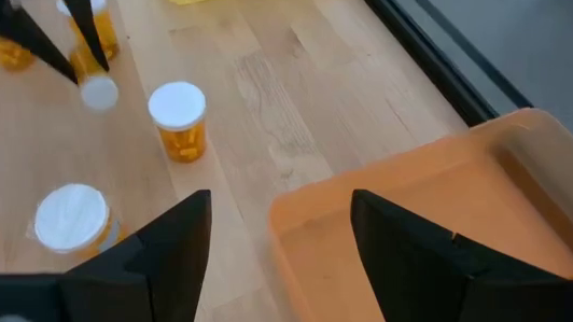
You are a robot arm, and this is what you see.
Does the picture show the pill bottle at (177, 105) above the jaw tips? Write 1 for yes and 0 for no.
1.

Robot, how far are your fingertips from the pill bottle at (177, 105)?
18 centimeters.

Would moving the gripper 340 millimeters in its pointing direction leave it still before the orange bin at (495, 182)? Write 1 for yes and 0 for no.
0

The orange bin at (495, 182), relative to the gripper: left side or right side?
Right.

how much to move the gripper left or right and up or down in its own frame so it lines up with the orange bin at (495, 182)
22 centimeters to the right, then 9 centimeters down.

